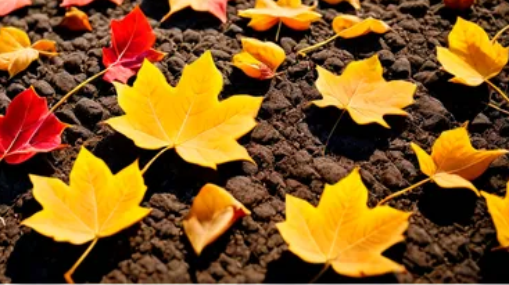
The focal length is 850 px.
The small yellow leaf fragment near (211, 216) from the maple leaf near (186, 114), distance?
0.071 meters
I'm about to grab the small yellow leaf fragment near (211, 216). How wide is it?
0.028 meters
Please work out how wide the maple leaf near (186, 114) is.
0.090 meters
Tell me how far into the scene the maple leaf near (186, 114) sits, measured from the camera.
0.560 meters
